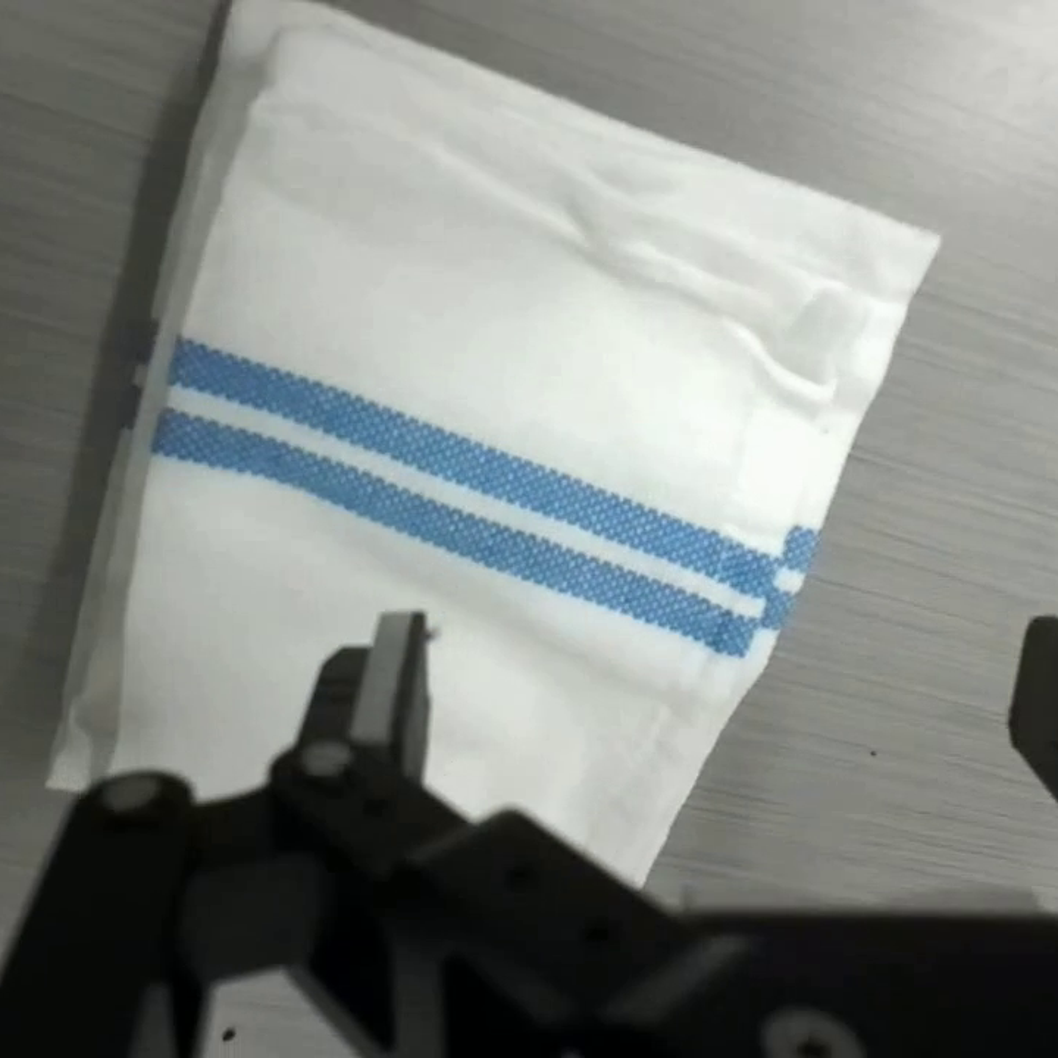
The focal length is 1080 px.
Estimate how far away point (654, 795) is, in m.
0.274
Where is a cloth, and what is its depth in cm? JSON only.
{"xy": [515, 294], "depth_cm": 23.0}
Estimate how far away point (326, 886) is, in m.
0.112
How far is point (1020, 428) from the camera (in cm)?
27.1
